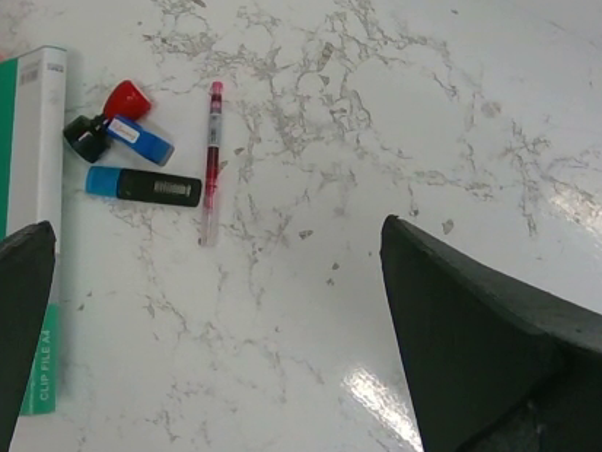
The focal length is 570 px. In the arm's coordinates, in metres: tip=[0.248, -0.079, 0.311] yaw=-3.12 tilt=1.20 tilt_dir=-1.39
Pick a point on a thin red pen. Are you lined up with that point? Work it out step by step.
Thin red pen: at (210, 162)
Where the gripper would land, going straight down: (375, 296)
Error right in the picture ≈ -0.125 m
Error up in the picture ≈ 0.113 m
Picture right, in the arm's axes = (cos(yaw), sin(yaw)) = (cos(-3.12), sin(-3.12)) = (-1.000, -0.022)
Picture up, in the arm's axes = (-sin(yaw), cos(yaw)) = (0.022, -1.000)
Move = error right * picture right + error up * picture up = -0.125 * (-1.000, -0.022) + 0.113 * (0.022, -1.000) = (0.127, -0.110) m
Goal = tip + move = (0.248, -0.079) + (0.127, -0.110) = (0.375, -0.189) m
Length of the move = sqrt(0.127^2 + (-0.110)^2) = 0.168 m
Lined up (within 0.02 m)? 0.168 >= 0.02, so no
